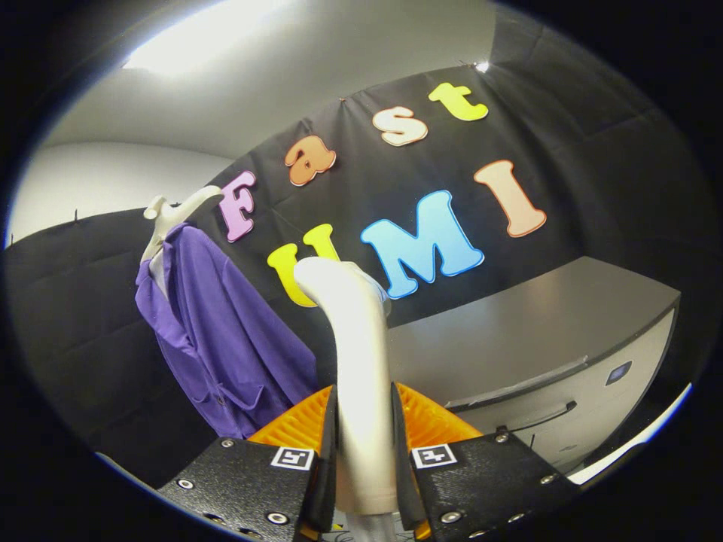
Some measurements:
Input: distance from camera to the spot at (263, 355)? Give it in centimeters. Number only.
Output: 33.7
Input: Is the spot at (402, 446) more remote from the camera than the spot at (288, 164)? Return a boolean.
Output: false
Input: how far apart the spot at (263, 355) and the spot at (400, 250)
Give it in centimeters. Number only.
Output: 58.1
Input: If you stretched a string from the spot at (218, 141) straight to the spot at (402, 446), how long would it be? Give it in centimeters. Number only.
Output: 325.3
